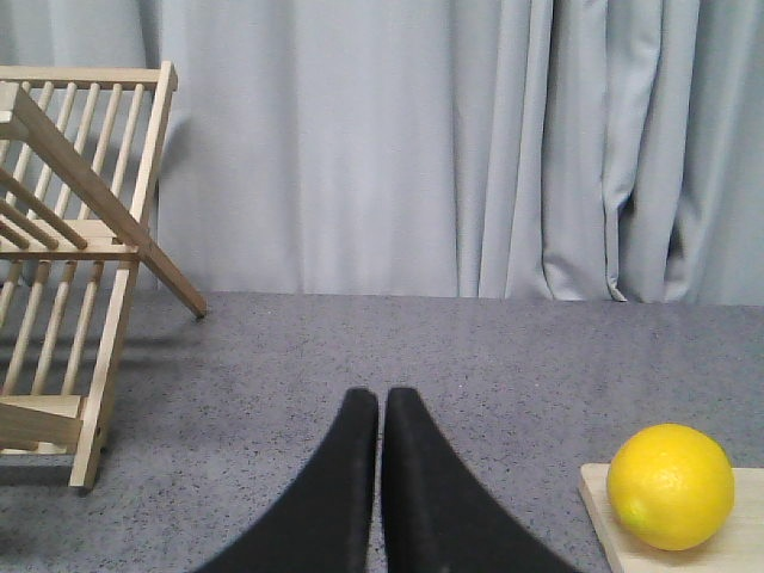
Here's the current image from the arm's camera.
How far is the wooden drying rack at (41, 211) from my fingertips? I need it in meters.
0.380
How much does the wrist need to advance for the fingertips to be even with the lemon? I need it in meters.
0.171
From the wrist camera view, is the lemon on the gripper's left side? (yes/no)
no
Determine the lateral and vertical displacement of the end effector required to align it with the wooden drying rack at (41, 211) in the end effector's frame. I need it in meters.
0.230 left; 0.039 down
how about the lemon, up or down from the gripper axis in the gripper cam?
down
